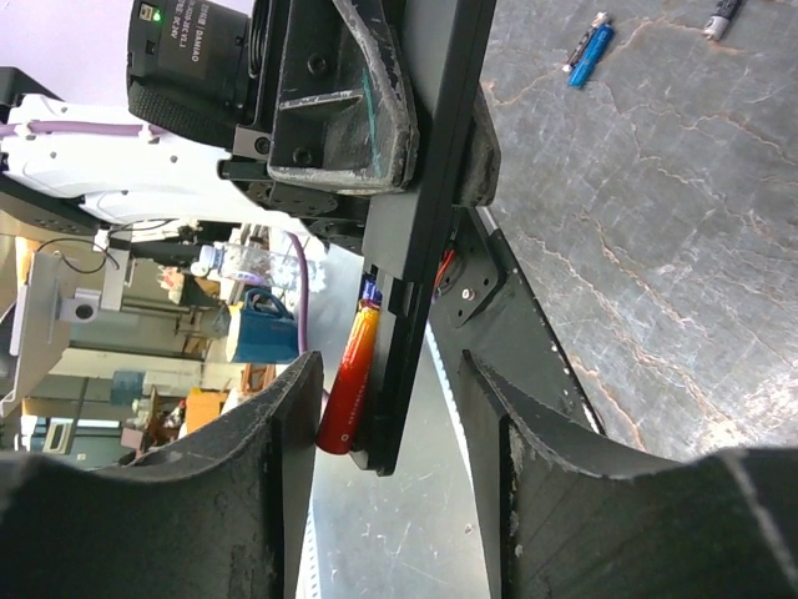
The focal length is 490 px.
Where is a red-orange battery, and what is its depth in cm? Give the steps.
Position in the image: (344, 404)
Endpoints: (330, 451), (375, 307)
Size in the image = √((375 − 330)² + (451 − 307)²) = 151 px
True size ≈ 4.0 cm
Distance = focal length × true size / size in the image = 490 × 4.0 / 151 = 13.0 cm
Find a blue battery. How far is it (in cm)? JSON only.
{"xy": [605, 31], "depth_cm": 33.1}
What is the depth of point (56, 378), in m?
4.74
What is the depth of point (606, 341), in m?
0.30
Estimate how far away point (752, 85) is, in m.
0.25
